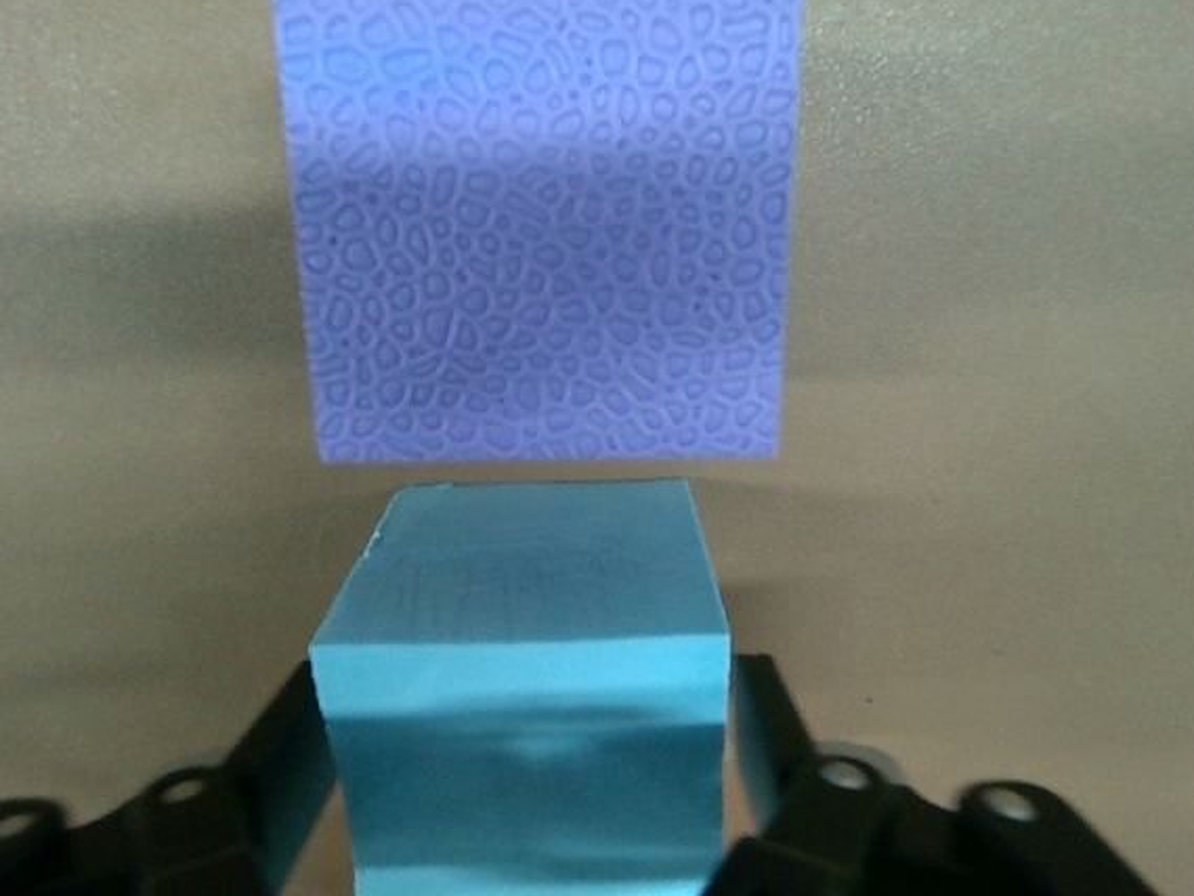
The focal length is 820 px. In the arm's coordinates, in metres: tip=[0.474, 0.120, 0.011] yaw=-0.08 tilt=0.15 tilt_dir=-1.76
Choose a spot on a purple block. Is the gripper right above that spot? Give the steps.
Purple block: at (542, 152)
Where the gripper would land: (539, 691)
Offset right in the picture ≈ 0.007 m
Offset up in the picture ≈ 0.103 m
Picture right, in the arm's axes = (cos(yaw), sin(yaw)) = (cos(-0.08), sin(-0.08)) = (0.997, -0.080)
Picture up, in the arm's axes = (-sin(yaw), cos(yaw)) = (0.080, 0.997)
Move = offset right × picture right + offset up × picture up = 0.007 × (0.997, -0.080) + 0.103 × (0.080, 0.997) = (0.015, 0.102) m
Target = tip + move = (0.474, 0.120) + (0.015, 0.102) = (0.489, 0.222) m
Distance to move = √(0.015² + 0.102²) = 0.103 m
Lined up (within 0.02 m)? 0.103 ≥ 0.02, so no
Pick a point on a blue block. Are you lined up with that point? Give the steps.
Blue block: at (525, 645)
Where the gripper would land: (539, 691)
Offset right in the picture ≈ 0.002 m
Offset up in the picture ≈ 0.036 m
Picture right, in the arm's axes = (cos(yaw), sin(yaw)) = (cos(-0.08), sin(-0.08)) = (0.997, -0.080)
Picture up, in the arm's axes = (-sin(yaw), cos(yaw)) = (0.080, 0.997)
Move = offset right × picture right + offset up × picture up = 0.002 × (0.997, -0.080) + 0.036 × (0.080, 0.997) = (0.005, 0.036) m
Target = tip + move = (0.474, 0.120) + (0.005, 0.036) = (0.479, 0.156) m
Distance to move = √(0.005² + 0.036²) = 0.036 m
Lined up (within 0.02 m)? 0.036 ≥ 0.02, so no
